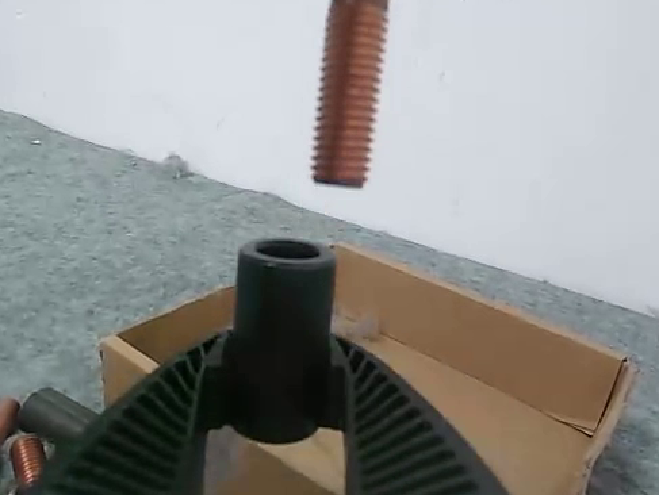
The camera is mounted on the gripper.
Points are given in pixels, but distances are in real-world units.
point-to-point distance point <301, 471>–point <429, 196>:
12.9 inches
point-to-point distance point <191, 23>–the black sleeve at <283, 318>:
19.5 inches
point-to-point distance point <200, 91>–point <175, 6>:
3.1 inches
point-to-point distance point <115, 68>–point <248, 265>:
21.9 inches
